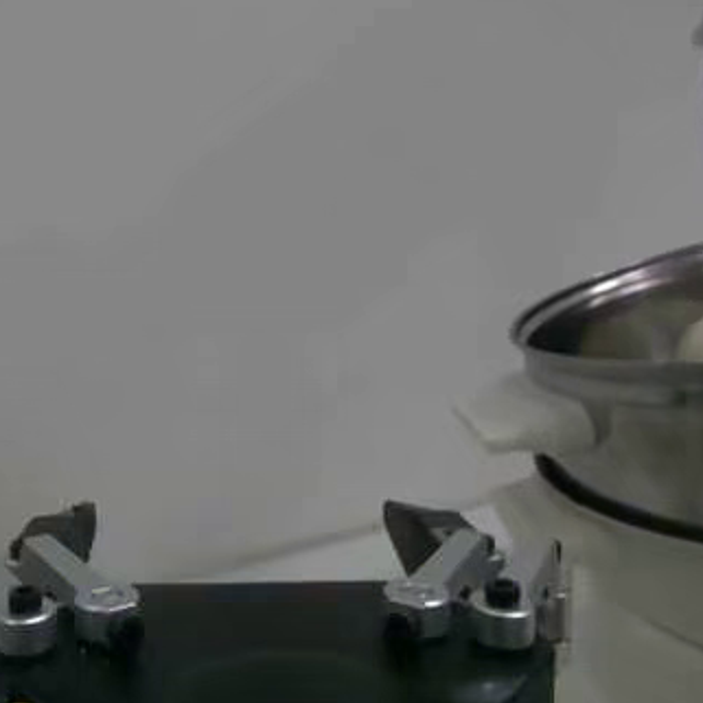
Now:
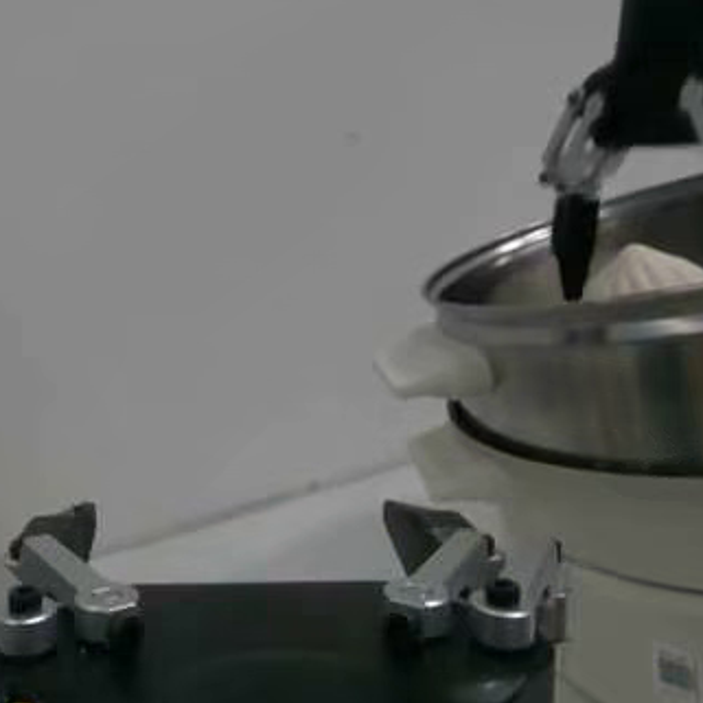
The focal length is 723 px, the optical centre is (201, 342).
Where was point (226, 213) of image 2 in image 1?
[294, 242]
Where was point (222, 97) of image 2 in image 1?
[293, 125]
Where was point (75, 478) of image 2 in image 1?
[131, 506]
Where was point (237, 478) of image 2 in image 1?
[296, 513]
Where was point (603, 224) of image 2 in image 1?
out of view
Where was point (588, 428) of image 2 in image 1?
out of view
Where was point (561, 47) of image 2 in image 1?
[652, 76]
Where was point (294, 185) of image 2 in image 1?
[365, 215]
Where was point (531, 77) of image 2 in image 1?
[618, 108]
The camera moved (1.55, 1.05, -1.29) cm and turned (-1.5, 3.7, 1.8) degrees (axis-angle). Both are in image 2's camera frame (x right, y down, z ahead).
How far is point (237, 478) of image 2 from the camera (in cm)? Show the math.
In image 1: (296, 513)
Lens distortion: small
Corrected for the turn = (296, 513) rotated by (1.5, -3.7, -1.8) degrees = (253, 490)
Shift in x = 253 - 237 = 16 px
Pixels from centre = 253 - 201 = 52 px
Depth = (focal length × move right - pixels from centre × move ahead) / shift = (723 × 1.55 - 52 × (-1.29)) / 16 = (1120.65 - (-67.08)) / 16 = 1187.73 / 16 = 74.2 cm
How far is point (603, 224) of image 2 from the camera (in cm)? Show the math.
In image 1: out of view, so can't triangulate
Depth ≈ 47.1 cm
